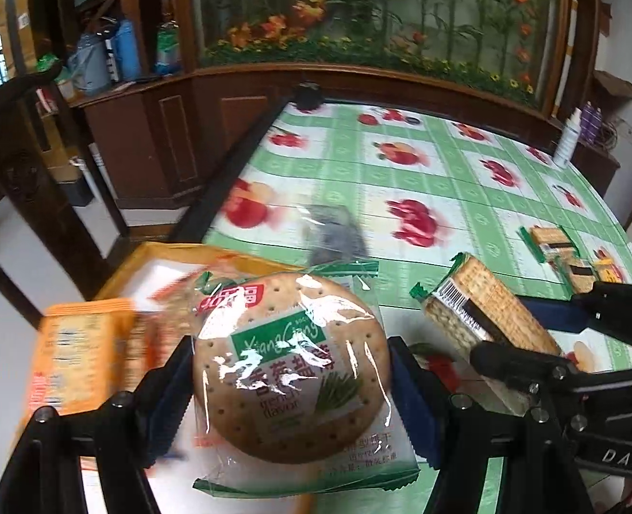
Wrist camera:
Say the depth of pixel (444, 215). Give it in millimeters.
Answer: about 353 millimeters
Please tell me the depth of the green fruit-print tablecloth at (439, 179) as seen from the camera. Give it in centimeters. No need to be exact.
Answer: about 41 centimeters
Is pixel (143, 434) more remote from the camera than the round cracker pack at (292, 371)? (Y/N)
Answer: N
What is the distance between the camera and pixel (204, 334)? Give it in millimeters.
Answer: about 101 millimeters
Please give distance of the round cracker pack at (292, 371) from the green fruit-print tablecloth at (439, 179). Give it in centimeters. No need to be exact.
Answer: about 41 centimeters
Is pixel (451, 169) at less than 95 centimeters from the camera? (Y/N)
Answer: Y
